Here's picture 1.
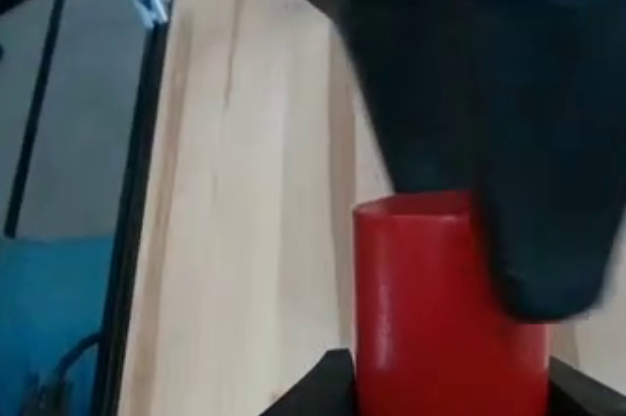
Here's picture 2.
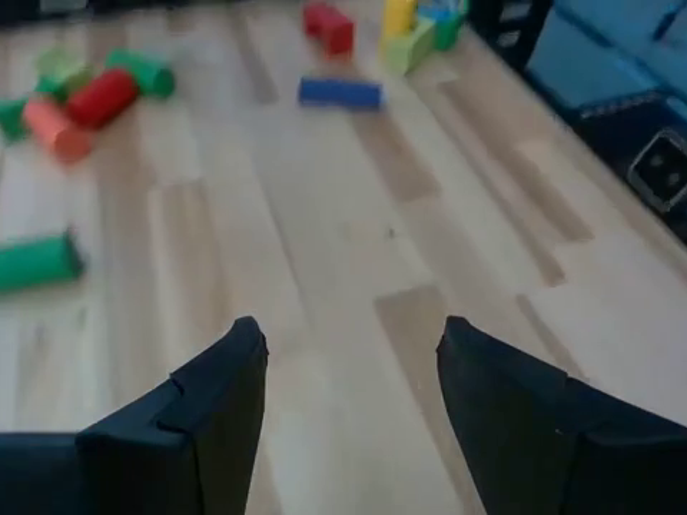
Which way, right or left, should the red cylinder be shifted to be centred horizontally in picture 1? left
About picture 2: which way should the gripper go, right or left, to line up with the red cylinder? left
